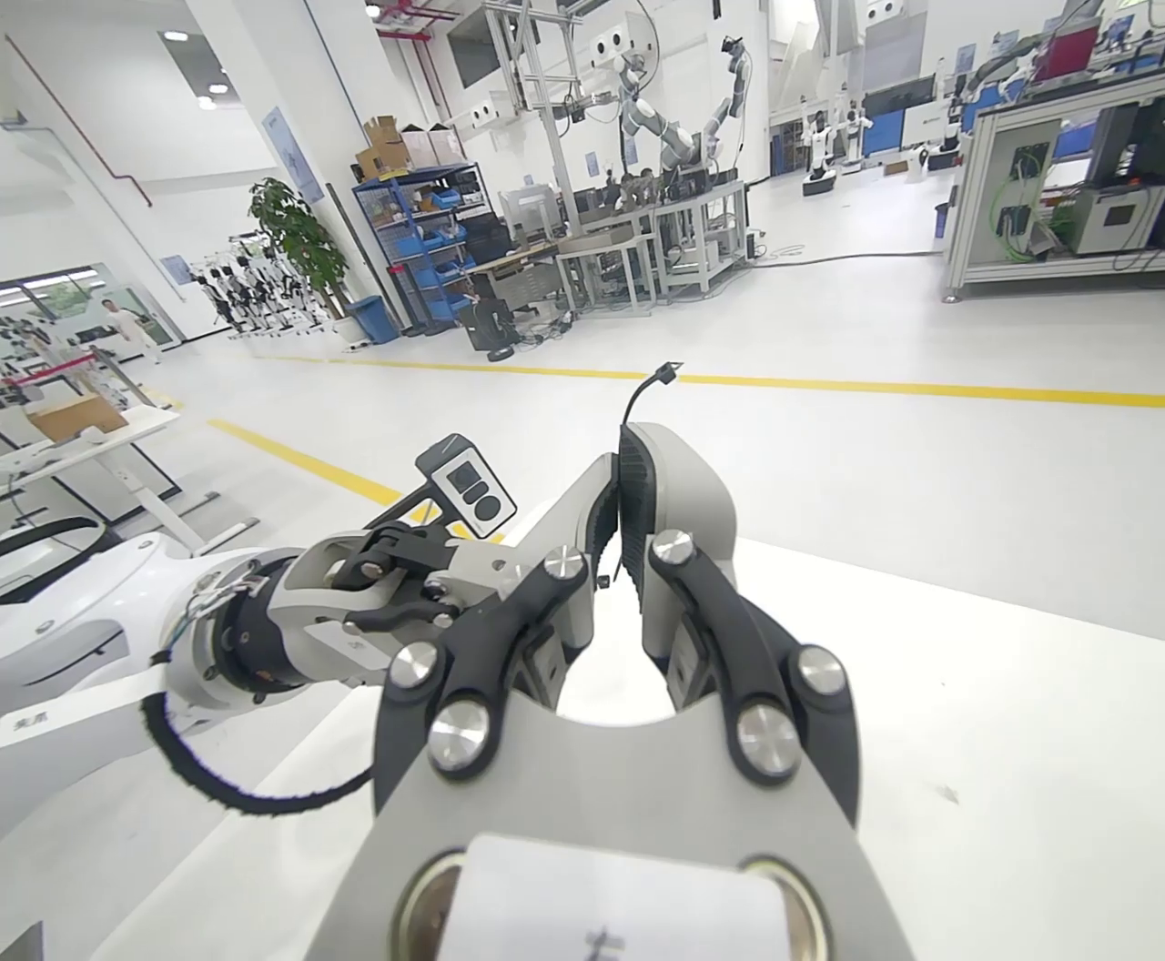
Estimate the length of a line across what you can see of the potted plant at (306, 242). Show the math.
True span ≈ 49.8 cm
Edges: (289, 257), (325, 228)
Span in pixels = sqrt((325 - 289)^2 + (257 - 228)^2) = 46 px
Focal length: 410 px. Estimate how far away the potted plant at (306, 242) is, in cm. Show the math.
Distance from the camera = focal length * true span / span in pixels = 410 * 49.8 / 46 = 443.9 cm
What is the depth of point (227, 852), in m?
0.345
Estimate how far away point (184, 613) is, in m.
0.179
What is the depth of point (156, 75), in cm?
454.2
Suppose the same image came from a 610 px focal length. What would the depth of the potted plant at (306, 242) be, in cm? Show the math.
Distance from the camera = focal length * true span / span in pixels = 610 * 49.8 / 46 = 660.4 cm
